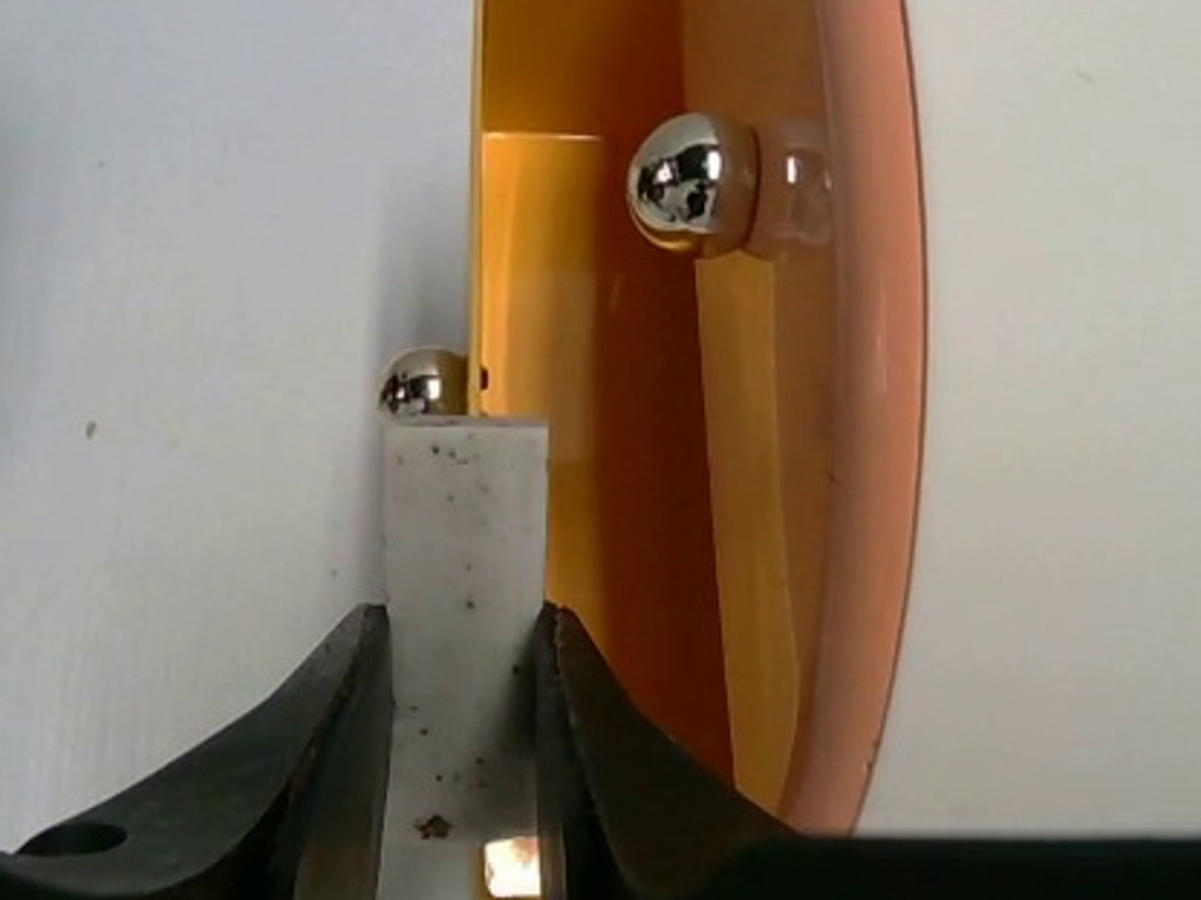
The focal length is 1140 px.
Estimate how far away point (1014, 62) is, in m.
0.135
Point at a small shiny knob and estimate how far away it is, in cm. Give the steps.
Location: (697, 162)
Endpoints: (694, 113), (694, 252)
Apparent size = 252 - 113 = 139 px
Actual size ≈ 2.1 cm
Distance from the camera = focal length × actual size / apparent size = 1140 × 2.1 / 139 = 17.2 cm
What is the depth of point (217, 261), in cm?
42.0
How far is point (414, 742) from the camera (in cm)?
14.0
